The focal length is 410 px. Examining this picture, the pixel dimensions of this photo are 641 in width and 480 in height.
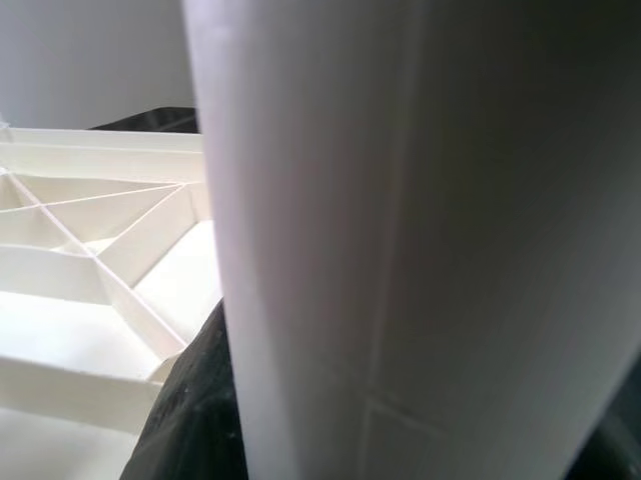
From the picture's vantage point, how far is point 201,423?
5.8 centimetres

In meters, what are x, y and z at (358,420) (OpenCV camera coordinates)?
(0.006, 0.028, 0.060)

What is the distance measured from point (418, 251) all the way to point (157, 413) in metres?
0.047

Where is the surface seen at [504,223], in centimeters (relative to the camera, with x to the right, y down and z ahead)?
(2.1, -0.1, 4.6)

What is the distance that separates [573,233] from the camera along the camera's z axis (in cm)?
4.7

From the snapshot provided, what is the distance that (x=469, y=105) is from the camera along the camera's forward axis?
0.139 ft

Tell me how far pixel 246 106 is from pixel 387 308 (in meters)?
0.032

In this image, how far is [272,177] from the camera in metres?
0.053

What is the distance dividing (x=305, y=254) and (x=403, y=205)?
0.048 ft

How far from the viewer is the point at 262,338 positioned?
0.201 ft

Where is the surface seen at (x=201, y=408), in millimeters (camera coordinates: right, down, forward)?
(-17, 25, 59)

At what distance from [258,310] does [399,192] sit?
0.028 metres

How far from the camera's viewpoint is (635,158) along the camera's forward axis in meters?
0.043

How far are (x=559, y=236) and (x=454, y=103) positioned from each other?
0.066 ft

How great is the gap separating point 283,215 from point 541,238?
0.102 feet

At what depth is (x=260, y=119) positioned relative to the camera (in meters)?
0.051

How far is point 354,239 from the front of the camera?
5.0 cm

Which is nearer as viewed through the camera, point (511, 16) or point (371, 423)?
point (511, 16)

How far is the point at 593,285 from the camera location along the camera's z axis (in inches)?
1.96
